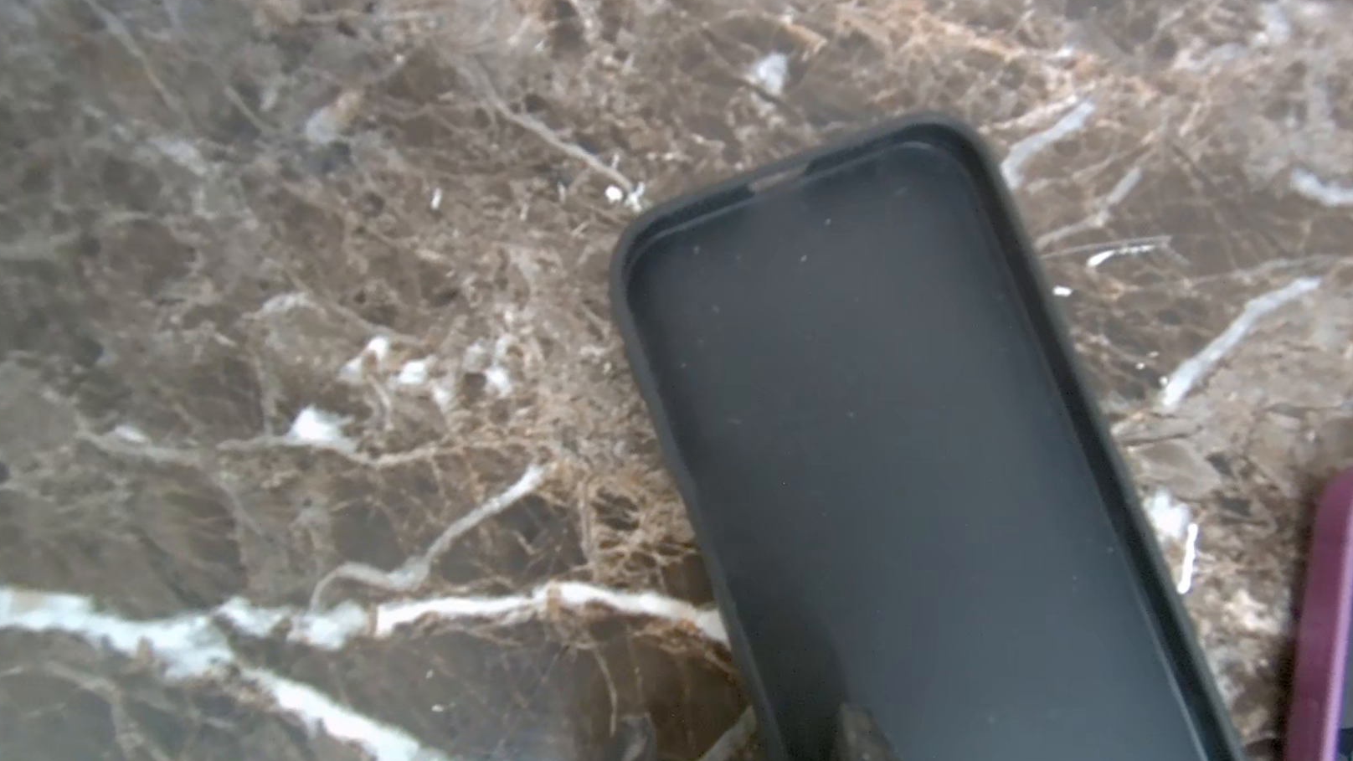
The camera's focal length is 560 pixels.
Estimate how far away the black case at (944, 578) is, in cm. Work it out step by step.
Physical size ~ 7.7 cm
Edges: (736, 656), (1139, 506)
Size in the image = sqrt((1139 - 736)**2 + (656 - 506)**2) = 430 px
Distance from the camera = focal length * physical size / size in the image = 560 * 7.7 / 430 = 10.0 cm
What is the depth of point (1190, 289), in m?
0.112
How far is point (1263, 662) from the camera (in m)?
0.107
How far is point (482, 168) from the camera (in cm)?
10.7
